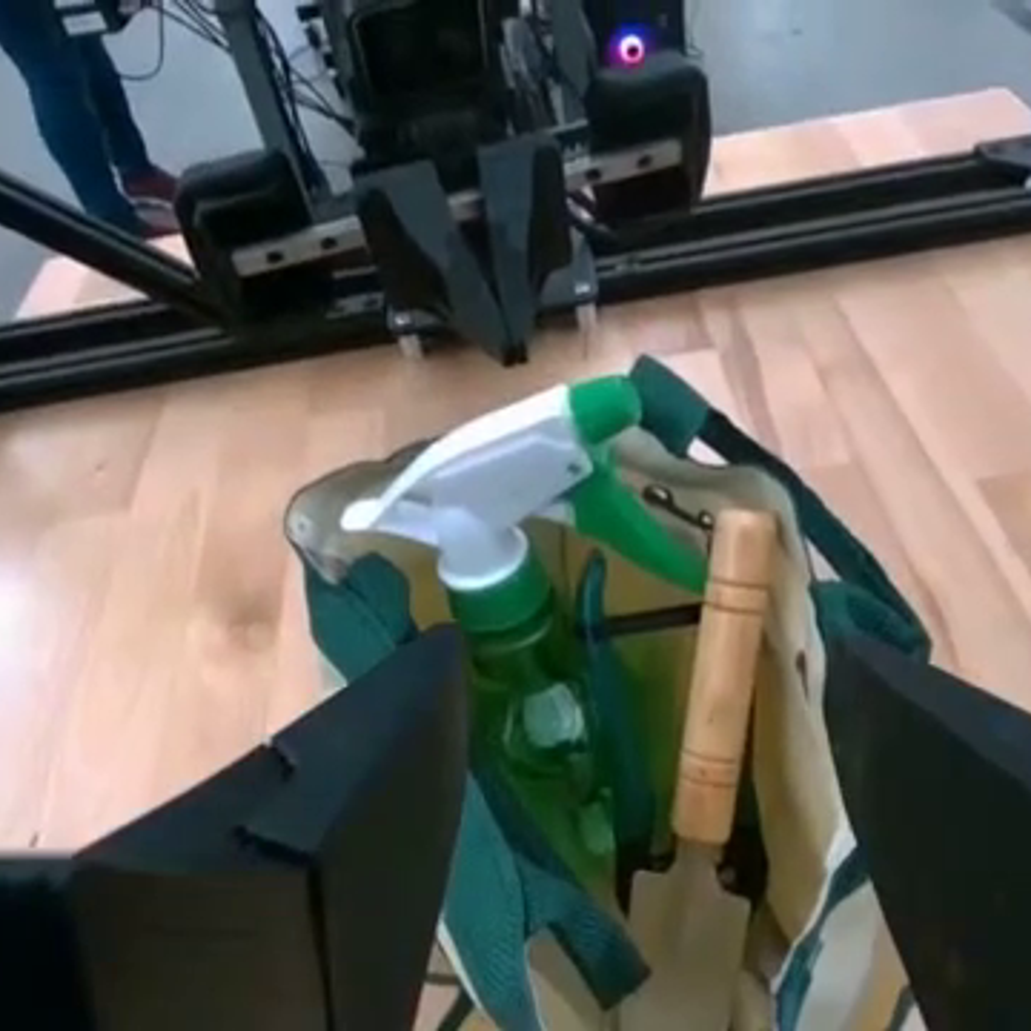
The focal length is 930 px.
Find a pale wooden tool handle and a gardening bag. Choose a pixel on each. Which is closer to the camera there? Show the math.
Pale wooden tool handle: at (743, 534), depth ≈ 24.9 cm
Gardening bag: at (534, 946), depth ≈ 19.4 cm
Comparison: 19.4 < 24.9
Closer to the camera: gardening bag
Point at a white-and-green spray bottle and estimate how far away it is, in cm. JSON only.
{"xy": [514, 468], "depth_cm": 24.2}
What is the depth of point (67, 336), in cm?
58.2
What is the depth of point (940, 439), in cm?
45.3
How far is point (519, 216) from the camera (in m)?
0.299
